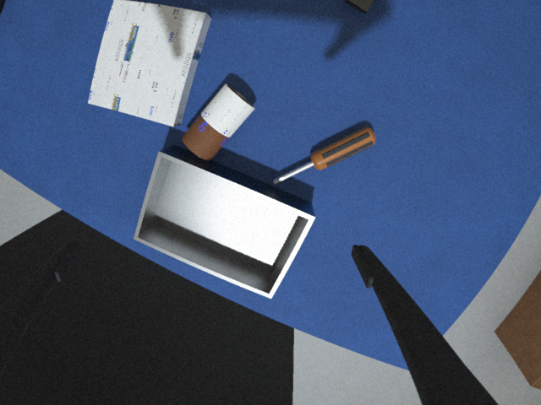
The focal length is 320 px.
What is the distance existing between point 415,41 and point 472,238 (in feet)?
0.70

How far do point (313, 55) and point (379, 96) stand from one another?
0.231 feet

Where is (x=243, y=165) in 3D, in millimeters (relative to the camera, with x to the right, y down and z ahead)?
(-25, -34, 294)

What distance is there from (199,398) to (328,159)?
21.22 inches

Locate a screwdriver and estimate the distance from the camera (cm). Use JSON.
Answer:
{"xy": [336, 151], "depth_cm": 26.8}

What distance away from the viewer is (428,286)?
1.068ft

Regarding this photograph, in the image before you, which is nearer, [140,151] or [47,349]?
[140,151]

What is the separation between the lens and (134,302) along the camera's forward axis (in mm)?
685

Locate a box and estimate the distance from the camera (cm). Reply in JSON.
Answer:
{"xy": [149, 60], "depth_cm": 24.5}

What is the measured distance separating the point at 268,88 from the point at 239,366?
63.2cm

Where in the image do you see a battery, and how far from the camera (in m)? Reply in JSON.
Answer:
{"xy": [217, 122], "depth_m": 0.251}

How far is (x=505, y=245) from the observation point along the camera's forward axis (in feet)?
1.00

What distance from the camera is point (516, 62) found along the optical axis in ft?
0.80

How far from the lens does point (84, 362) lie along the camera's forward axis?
0.47 m

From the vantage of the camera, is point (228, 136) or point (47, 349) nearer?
point (228, 136)

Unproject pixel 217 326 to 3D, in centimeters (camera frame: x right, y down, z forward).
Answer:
(-13.0, 31.7, 75.8)

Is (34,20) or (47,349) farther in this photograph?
(47,349)

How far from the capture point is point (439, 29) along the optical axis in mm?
243

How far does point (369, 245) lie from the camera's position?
313 mm

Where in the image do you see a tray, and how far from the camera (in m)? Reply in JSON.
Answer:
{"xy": [222, 220], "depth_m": 0.309}

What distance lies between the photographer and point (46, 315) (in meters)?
0.50
